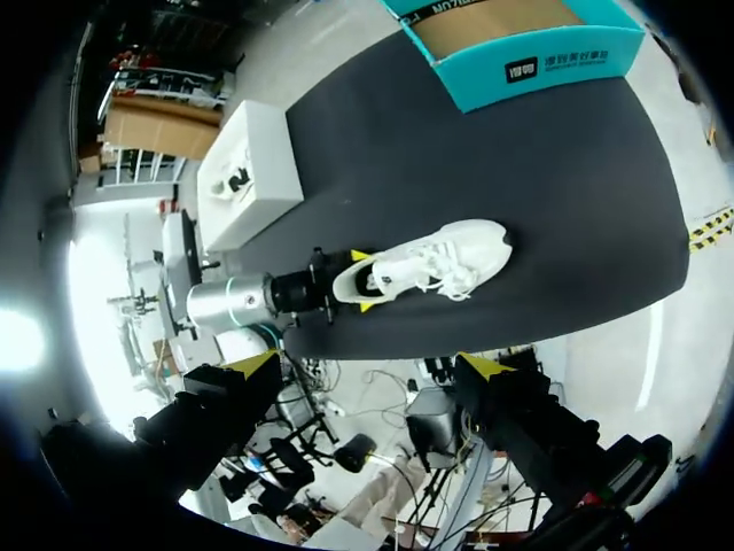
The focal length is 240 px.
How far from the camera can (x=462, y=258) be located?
1.048ft

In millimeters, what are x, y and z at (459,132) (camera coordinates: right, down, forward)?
(156, -237, 349)

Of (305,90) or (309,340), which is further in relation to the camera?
(305,90)

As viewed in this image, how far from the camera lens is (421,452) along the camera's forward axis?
0.840m

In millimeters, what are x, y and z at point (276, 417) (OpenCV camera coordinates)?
(-775, 1237, 1679)

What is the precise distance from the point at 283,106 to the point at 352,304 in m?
2.018

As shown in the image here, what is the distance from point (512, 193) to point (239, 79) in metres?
3.565

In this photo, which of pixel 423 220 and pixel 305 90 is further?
pixel 305 90

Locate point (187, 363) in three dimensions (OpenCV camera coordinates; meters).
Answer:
(-2.636, 1.347, 2.621)

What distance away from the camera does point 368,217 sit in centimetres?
47.4

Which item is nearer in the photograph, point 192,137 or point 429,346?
point 429,346

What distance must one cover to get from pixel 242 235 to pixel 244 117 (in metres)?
0.347

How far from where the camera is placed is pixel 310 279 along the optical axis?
16.77 inches

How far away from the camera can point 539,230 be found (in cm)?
30.8

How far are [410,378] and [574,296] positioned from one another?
1237 millimetres

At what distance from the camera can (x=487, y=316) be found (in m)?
0.375

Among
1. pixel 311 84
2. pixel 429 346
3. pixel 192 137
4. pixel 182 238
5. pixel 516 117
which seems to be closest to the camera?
pixel 516 117

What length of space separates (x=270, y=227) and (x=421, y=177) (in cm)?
45.6

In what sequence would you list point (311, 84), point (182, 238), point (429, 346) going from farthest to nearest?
point (311, 84), point (182, 238), point (429, 346)

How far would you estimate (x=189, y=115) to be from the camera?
2004 millimetres

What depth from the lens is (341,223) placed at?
1.683ft

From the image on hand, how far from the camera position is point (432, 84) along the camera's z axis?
0.350 metres

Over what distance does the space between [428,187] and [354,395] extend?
1.656m
